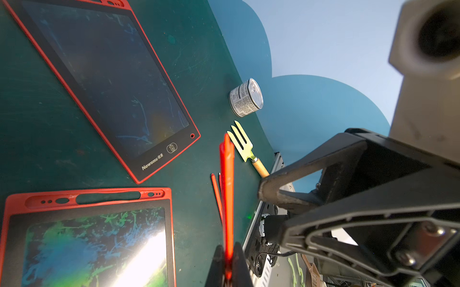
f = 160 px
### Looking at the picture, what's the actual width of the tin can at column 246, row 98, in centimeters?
around 8.9 cm

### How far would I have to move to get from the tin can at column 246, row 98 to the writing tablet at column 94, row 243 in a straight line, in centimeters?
around 35.3 cm

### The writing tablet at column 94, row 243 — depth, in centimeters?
around 15.7 cm

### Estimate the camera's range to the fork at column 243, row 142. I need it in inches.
around 16.1 in

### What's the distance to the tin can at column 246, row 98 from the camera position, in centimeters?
around 38.2 cm

